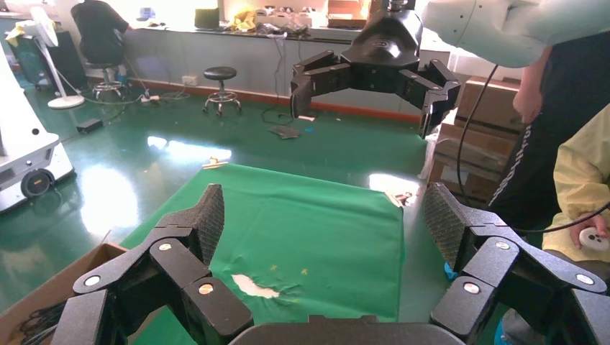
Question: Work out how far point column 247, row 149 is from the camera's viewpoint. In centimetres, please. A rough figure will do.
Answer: 259

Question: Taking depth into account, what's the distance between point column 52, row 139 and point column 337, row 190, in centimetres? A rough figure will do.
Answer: 199

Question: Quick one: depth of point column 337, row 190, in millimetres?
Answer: 873

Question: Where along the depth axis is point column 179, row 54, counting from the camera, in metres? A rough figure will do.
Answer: 3.49

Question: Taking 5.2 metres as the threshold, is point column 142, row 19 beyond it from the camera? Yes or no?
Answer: no

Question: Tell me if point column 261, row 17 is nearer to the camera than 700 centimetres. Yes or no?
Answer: yes

